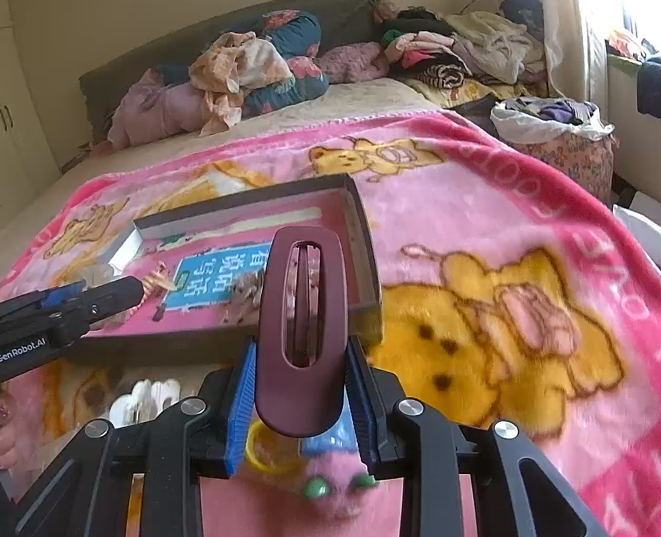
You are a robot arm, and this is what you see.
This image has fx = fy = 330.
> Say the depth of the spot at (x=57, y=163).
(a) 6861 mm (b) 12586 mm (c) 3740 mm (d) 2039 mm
(d) 2039 mm
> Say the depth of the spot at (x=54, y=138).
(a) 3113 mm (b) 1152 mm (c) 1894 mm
(c) 1894 mm
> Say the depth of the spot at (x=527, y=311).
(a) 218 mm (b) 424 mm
(a) 218 mm
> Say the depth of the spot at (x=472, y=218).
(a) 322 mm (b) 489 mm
(a) 322 mm
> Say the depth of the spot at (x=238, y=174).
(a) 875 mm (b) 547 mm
(b) 547 mm
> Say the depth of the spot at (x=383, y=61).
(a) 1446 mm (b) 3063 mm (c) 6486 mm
(a) 1446 mm
